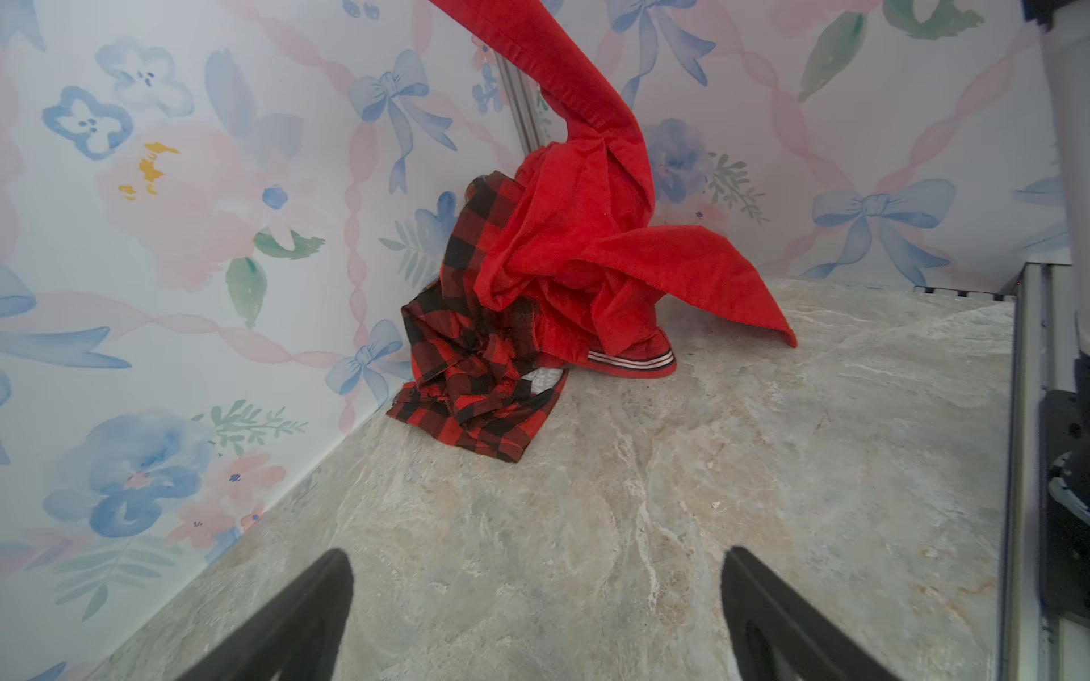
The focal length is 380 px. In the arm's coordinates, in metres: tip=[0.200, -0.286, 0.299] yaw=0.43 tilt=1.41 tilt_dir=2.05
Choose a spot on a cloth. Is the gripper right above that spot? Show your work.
Cloth: at (471, 400)
Spot straight below the gripper: below the image
Error right in the image ≈ -0.158 m
Error up in the image ≈ 0.324 m
Image right, in the arm's axes = (cos(yaw), sin(yaw)) = (cos(0.43), sin(0.43)) = (0.909, 0.417)
Image up, in the arm's axes = (-sin(yaw), cos(yaw)) = (-0.417, 0.909)
Move = error right × image right + error up × image up = -0.158 × (0.909, 0.417) + 0.324 × (-0.417, 0.909) = (-0.279, 0.229) m
New position = tip + move = (0.200, -0.286) + (-0.279, 0.229) = (-0.079, -0.057) m
Distance to move = √((-0.279)² + 0.229²) = 0.361 m
Lined up (within 0.02 m)? 0.361 ≥ 0.02, so no
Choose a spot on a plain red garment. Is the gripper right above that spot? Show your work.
Plain red garment: at (577, 253)
Spot straight below the gripper: below the image
Error right in the image ≈ 0.023 m
Error up in the image ≈ 0.369 m
Image right, in the arm's axes = (cos(yaw), sin(yaw)) = (cos(0.43), sin(0.43)) = (0.909, 0.417)
Image up, in the arm's axes = (-sin(yaw), cos(yaw)) = (-0.417, 0.909)
Move = error right × image right + error up × image up = 0.023 × (0.909, 0.417) + 0.369 × (-0.417, 0.909) = (-0.133, 0.345) m
New position = tip + move = (0.200, -0.286) + (-0.133, 0.345) = (0.067, 0.059) m
Distance to move = √((-0.133)² + 0.345²) = 0.370 m
Lined up (within 0.02 m)? 0.370 ≥ 0.02, so no
